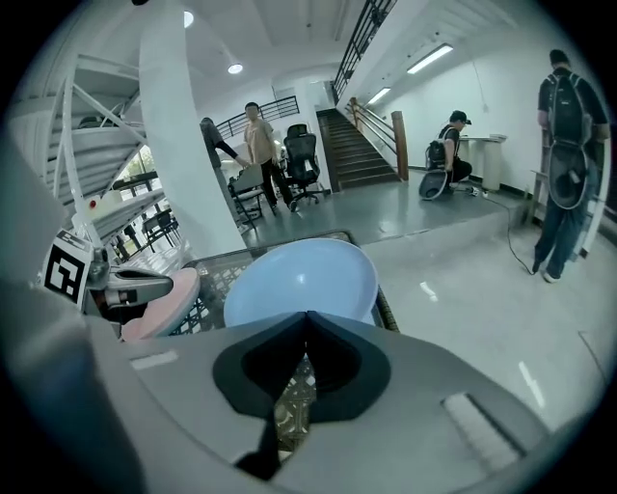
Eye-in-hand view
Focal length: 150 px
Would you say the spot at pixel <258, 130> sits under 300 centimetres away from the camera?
yes
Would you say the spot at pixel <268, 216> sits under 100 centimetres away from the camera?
no
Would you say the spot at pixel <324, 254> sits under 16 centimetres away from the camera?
no
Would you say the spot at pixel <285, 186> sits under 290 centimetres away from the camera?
yes
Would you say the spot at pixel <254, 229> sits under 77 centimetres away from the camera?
no
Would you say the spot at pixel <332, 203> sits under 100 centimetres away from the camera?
no
